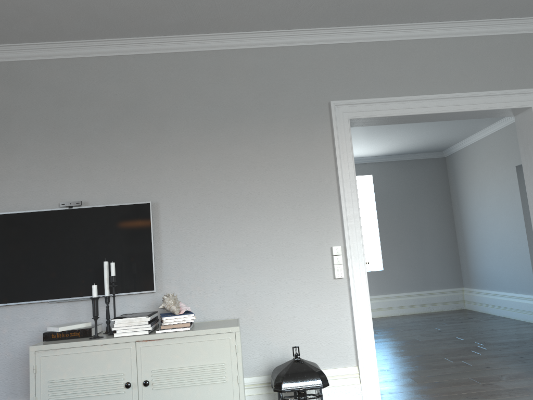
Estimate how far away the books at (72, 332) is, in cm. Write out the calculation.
Edge pixels: (43, 333), (102, 328)
True size: about 35.7 cm
Size in pixels = sqrt((102 - 43)^2 + (333 - 328)^2) = 59 px
Focal length: about 460 px
Depth = focal length * true size / size in pixels = 460 * 35.7 / 59 = 278.3 cm
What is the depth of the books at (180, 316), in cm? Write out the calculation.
Edge pixels: (160, 316), (194, 314)
True size: about 20.3 cm
Size in pixels = sqrt((194 - 160)^2 + (316 - 314)^2) = 34 px
Depth = focal length * true size / size in pixels = 460 * 20.3 / 34 = 274.6 cm
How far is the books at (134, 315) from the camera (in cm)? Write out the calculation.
Edge pixels: (112, 319), (157, 315)
True size: about 27.0 cm
Size in pixels = sqrt((157 - 112)^2 + (319 - 315)^2) = 45 px
Depth = focal length * true size / size in pixels = 460 * 27.0 / 45 = 276.0 cm
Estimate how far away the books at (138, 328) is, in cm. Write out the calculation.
Edge pixels: (113, 331), (158, 323)
True size: about 27.3 cm
Size in pixels = sqrt((158 - 113)^2 + (331 - 323)^2) = 46 px
Depth = focal length * true size / size in pixels = 460 * 27.3 / 46 = 273.0 cm
